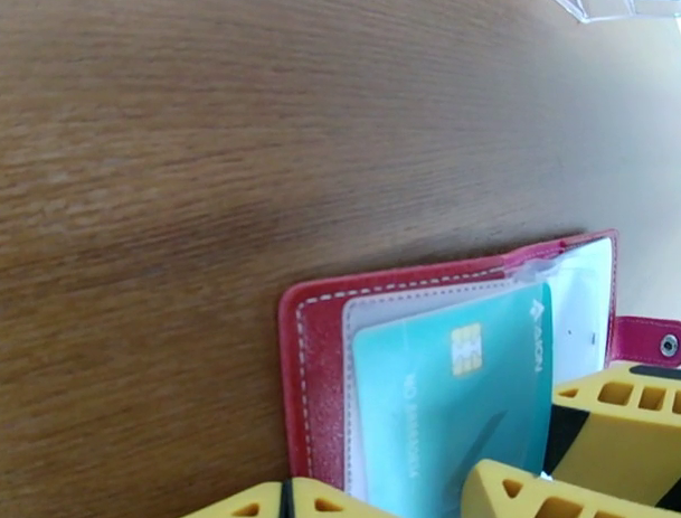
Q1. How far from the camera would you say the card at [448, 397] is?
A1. approx. 4.0 inches

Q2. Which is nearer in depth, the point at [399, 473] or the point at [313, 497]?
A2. the point at [313, 497]

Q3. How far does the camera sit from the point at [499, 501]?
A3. approx. 3.4 inches

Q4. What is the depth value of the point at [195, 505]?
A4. approx. 3.1 inches

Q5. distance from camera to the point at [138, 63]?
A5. approx. 2.7 inches

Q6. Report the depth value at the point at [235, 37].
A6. approx. 3.1 inches

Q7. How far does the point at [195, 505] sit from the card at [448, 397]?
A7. approx. 2.3 inches

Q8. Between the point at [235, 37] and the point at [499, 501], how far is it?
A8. approx. 4.2 inches

